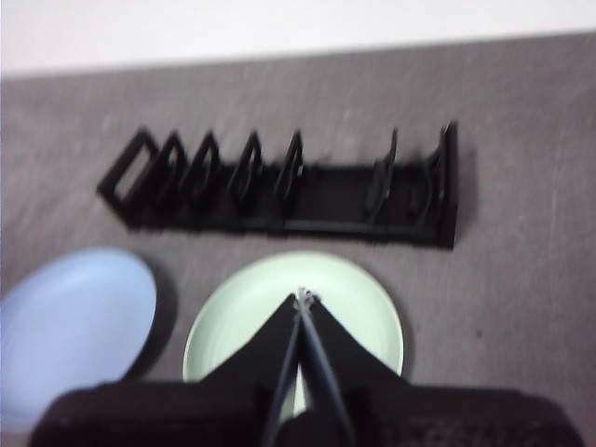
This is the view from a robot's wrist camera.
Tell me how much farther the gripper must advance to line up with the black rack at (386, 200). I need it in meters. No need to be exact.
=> 0.33 m
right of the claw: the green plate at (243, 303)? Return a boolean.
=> false
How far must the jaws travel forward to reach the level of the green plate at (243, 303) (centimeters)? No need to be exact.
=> 27 cm
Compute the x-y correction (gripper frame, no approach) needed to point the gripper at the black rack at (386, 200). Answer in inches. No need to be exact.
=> right 4 in / down 3 in
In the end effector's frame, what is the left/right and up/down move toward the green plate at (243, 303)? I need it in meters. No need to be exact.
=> left 0.07 m / down 0.17 m
